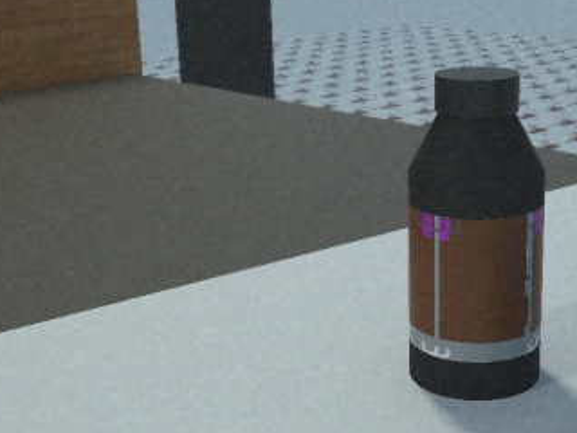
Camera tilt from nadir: 73 degrees
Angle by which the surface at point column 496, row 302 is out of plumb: 0 degrees
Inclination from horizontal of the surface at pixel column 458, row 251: 90 degrees
